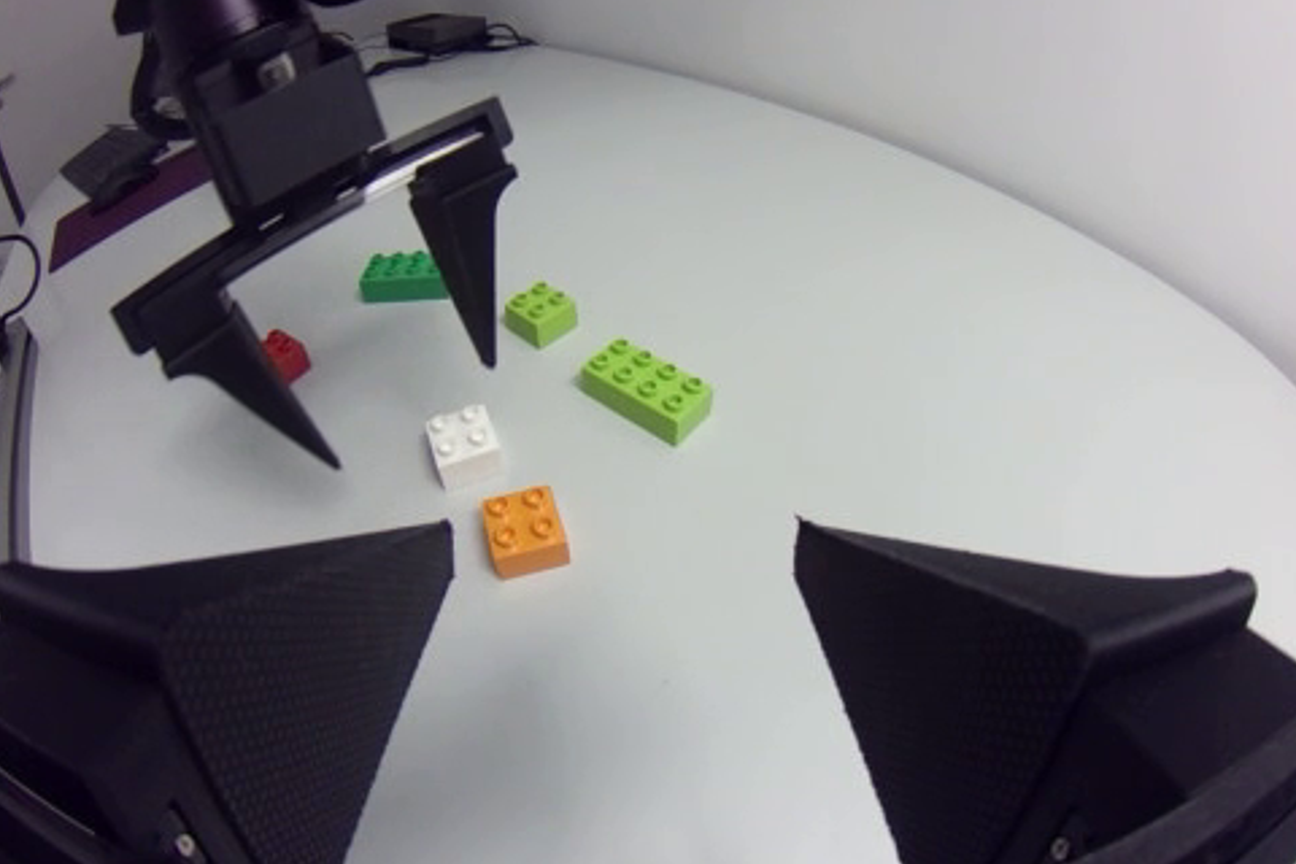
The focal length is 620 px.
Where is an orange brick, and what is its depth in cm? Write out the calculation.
Position in the image: (522, 519)
Edges: (515, 491), (535, 570)
Size in pixels = √((535 - 515)² + (570 - 491)²) = 81 px
Real size ≈ 3.5 cm
Depth = focal length · real size / size in pixels = 620 · 3.5 / 81 = 26.8 cm
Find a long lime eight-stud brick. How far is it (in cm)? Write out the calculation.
Position in the image: (630, 379)
Edges: (592, 358), (702, 421)
Size in pixels = √((702 - 592)² + (421 - 358)²) = 127 px
Real size ≈ 6.6 cm
Depth = focal length · real size / size in pixels = 620 · 6.6 / 127 = 32.2 cm
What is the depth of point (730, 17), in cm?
70.6
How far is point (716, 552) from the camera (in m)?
0.260
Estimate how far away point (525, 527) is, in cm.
24.8
